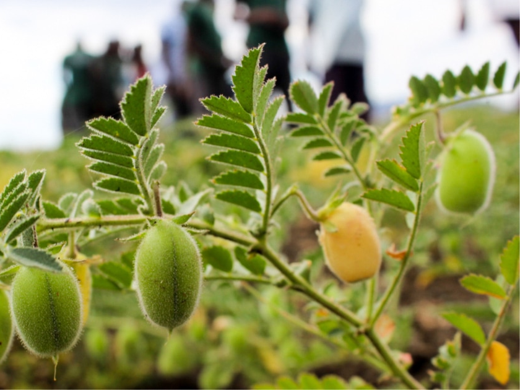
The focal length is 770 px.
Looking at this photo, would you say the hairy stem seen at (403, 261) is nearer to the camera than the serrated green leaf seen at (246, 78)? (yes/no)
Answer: no
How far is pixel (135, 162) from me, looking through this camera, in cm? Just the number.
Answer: 15.8
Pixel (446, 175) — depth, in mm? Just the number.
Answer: 208
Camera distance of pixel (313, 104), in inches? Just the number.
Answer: 7.7
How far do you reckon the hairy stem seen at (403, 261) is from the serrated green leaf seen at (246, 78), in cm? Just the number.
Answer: 6.9
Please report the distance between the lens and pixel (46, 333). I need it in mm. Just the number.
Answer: 157
